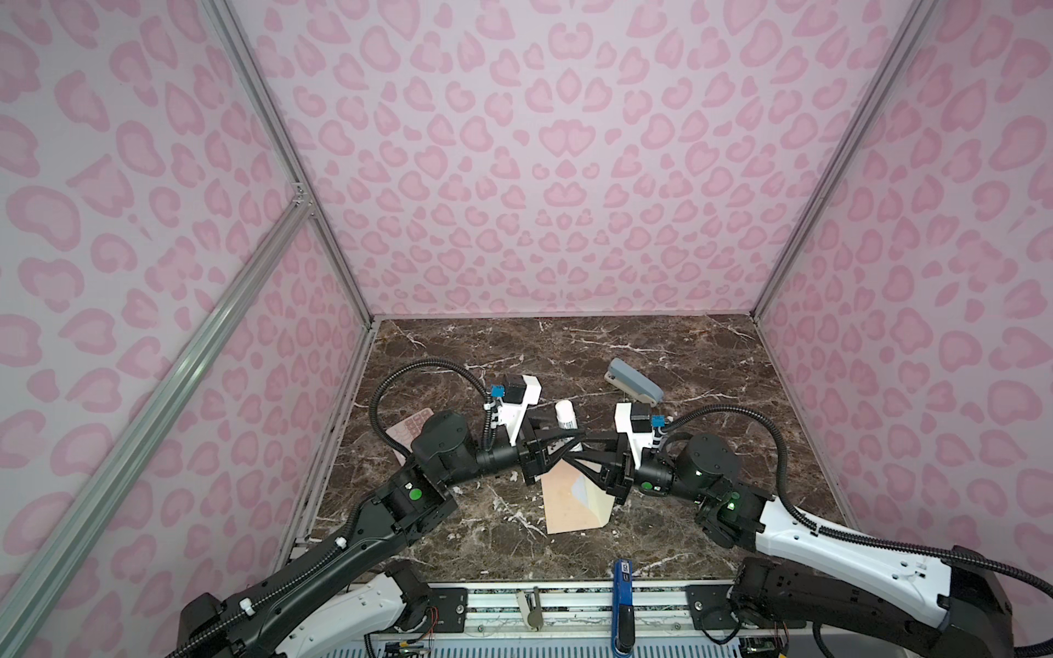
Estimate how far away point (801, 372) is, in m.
1.087
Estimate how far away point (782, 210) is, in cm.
101.3
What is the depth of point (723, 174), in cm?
95.0
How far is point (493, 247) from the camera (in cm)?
109.4
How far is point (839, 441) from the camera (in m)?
0.957
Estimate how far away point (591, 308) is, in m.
1.264
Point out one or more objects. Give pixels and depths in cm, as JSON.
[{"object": "blue grey stapler", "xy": [620, 374], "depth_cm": 103.3}]
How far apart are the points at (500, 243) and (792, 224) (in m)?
0.749
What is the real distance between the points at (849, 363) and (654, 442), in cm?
64.8
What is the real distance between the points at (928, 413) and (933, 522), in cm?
19.1
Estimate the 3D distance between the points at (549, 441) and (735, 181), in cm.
79.2
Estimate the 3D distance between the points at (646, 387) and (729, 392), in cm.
23.0
